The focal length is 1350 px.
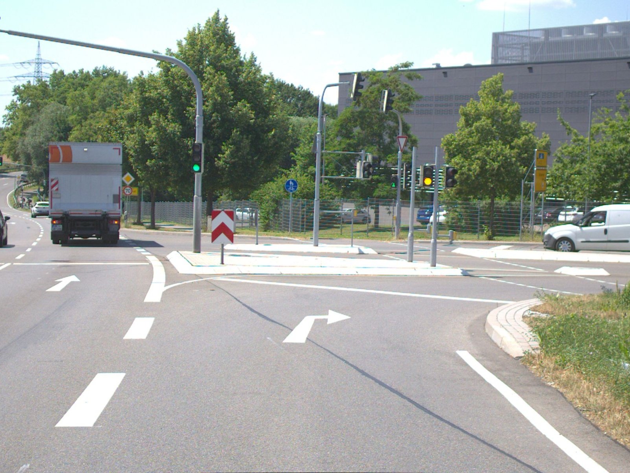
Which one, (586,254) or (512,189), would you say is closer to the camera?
(586,254)

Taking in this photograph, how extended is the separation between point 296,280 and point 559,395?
16.2 meters

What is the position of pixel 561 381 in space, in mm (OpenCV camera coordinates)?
(2128, 1242, 11664)

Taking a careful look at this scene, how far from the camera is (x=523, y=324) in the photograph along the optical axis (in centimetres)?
1611

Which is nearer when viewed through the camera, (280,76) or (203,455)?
(203,455)

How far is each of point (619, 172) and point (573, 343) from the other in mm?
55098

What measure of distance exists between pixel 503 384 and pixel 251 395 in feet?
7.29

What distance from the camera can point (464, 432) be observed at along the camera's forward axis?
30.2 feet

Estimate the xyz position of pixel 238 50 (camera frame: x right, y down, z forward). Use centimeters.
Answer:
(-402, -968, 7065)

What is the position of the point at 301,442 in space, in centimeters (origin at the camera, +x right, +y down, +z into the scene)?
(-9, 131, 865)

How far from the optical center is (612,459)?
27.6 feet

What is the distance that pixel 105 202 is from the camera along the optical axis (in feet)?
153

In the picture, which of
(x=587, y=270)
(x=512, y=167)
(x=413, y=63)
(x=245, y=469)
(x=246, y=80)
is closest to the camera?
(x=245, y=469)

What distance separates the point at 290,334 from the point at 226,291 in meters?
7.92

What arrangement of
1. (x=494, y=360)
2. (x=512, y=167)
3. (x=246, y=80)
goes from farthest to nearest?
(x=246, y=80) > (x=512, y=167) > (x=494, y=360)

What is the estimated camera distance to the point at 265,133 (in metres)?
70.3

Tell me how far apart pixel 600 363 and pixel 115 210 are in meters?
36.5

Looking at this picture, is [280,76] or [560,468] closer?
[560,468]

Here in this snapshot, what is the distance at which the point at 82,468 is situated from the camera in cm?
777

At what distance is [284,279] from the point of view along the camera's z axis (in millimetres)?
27748

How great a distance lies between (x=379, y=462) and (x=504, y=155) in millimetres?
53072

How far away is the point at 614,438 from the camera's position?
912 cm

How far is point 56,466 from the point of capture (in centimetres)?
776
